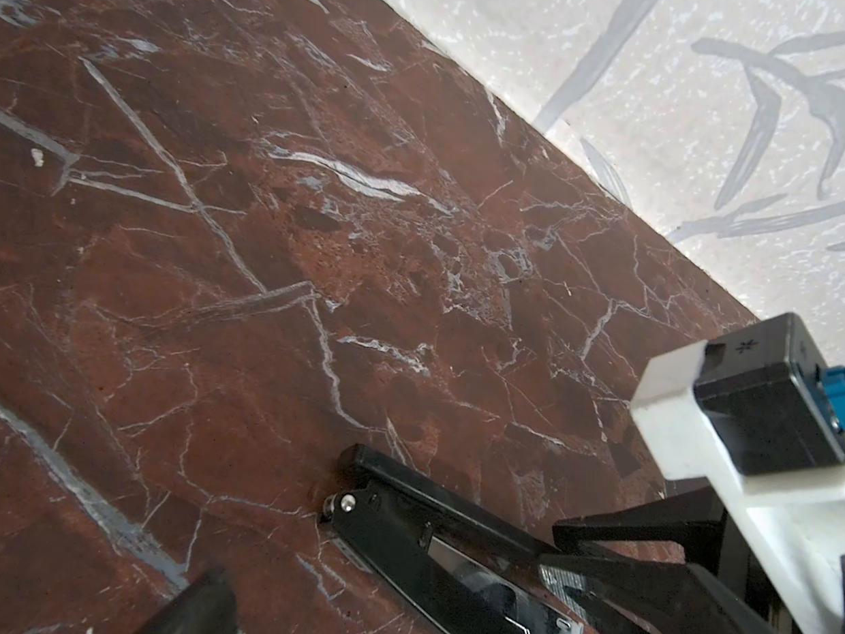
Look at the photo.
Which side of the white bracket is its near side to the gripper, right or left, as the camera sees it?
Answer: Left
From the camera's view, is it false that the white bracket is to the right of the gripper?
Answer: No
